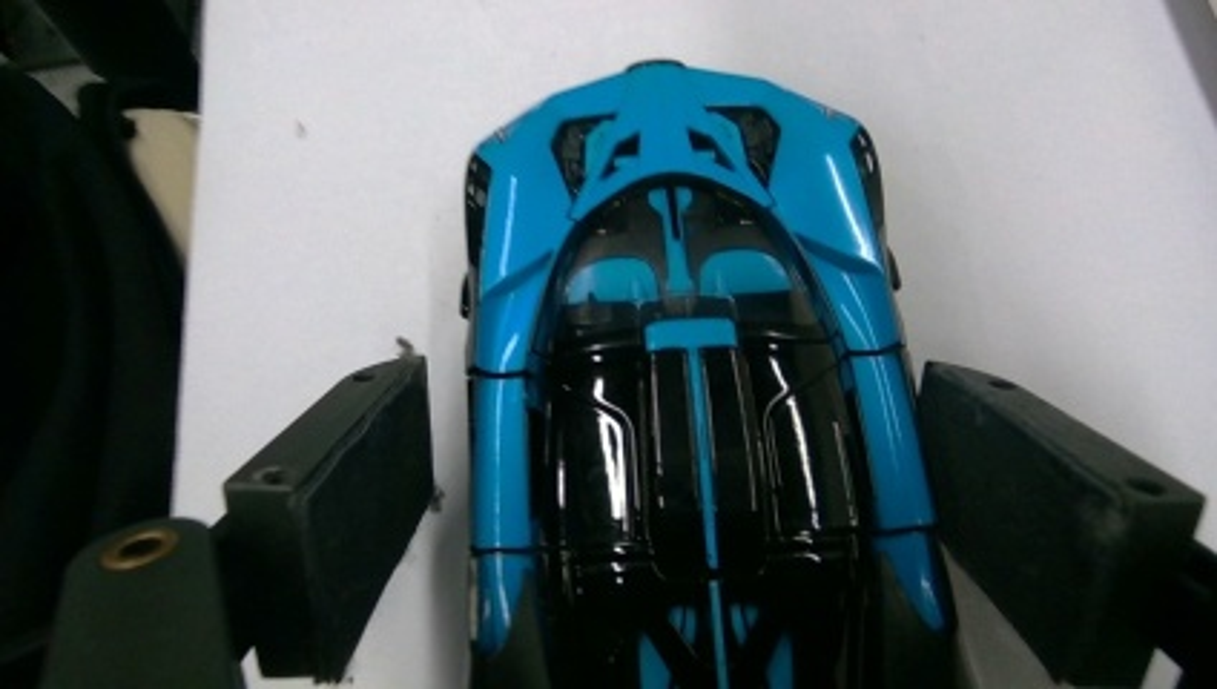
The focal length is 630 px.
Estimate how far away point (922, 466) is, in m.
0.074
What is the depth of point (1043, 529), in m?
0.065
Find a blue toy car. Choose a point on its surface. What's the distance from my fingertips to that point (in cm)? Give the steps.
Where the fingertips would meet: pixel (657, 381), depth ≈ 11.2 cm
Blue toy car: pixel (707, 546), depth ≈ 6.4 cm
Forward = object depth - fingertip depth = 6.4 - 11.2 = -4.8 cm
Right of the fingertips ≈ 0.1 cm
Down from the fingertips ≈ 1.4 cm
Distance = √(forward² + right² + down²) = √((-4.8)² + 0.1² + 1.4²) = 5.0 cm
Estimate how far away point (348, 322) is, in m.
0.121
